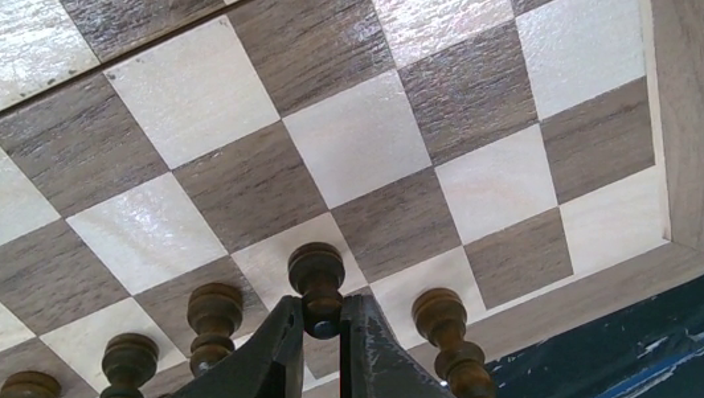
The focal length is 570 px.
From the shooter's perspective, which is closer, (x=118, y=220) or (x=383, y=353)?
(x=383, y=353)

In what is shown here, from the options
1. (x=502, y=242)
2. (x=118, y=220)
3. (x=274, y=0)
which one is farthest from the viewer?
(x=502, y=242)

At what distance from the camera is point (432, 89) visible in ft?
0.47

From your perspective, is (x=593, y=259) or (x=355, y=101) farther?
(x=593, y=259)

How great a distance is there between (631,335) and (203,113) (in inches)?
7.82

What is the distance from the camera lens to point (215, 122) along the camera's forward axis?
138mm

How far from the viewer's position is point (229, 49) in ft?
0.43

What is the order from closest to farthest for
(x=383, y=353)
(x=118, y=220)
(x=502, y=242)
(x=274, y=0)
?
1. (x=383, y=353)
2. (x=274, y=0)
3. (x=118, y=220)
4. (x=502, y=242)

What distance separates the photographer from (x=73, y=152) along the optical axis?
0.14m

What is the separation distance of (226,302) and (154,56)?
6.9 cm

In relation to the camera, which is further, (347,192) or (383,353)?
(347,192)

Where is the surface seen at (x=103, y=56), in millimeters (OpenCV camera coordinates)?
(-55, -31, 126)

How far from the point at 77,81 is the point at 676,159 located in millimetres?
162

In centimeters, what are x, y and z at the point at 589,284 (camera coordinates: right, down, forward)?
(7.9, 2.9, 18.7)

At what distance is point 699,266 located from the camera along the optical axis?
190mm

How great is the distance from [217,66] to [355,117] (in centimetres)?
3.5

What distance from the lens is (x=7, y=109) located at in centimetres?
12.9

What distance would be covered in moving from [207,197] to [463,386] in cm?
8.4

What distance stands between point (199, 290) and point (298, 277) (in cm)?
2.9

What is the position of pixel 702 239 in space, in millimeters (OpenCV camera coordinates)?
(116, 14, 184)

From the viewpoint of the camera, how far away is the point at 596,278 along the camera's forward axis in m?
0.19

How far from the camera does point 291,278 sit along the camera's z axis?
161mm

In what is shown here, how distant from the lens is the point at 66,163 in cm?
13.8
